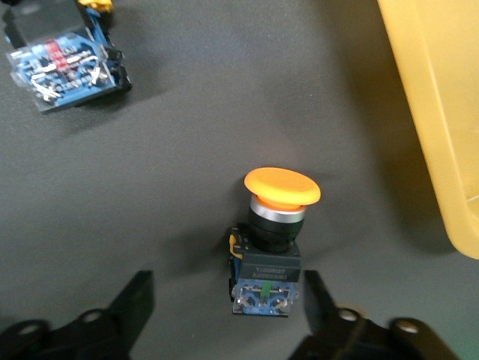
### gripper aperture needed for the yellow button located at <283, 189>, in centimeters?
3.9 cm

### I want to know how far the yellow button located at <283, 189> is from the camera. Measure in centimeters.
14.1 cm

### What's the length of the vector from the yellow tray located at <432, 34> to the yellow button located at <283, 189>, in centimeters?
11.5 cm

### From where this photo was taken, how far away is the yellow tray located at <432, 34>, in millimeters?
151 mm

